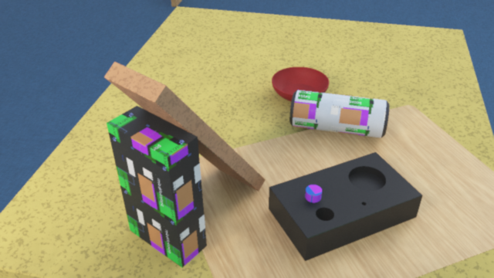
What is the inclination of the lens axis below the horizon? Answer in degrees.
37
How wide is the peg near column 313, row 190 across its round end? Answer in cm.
1.8
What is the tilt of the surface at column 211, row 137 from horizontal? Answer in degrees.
90
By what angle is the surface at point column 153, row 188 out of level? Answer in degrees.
90
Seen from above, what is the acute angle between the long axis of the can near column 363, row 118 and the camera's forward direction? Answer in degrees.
76
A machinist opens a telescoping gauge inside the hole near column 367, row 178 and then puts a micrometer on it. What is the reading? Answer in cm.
4.3
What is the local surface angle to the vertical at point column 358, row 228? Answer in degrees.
0
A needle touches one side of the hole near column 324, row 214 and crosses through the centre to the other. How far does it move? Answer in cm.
2.0
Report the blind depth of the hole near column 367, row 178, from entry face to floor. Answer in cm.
1.0
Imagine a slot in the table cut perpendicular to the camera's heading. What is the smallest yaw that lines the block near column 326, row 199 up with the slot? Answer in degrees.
25
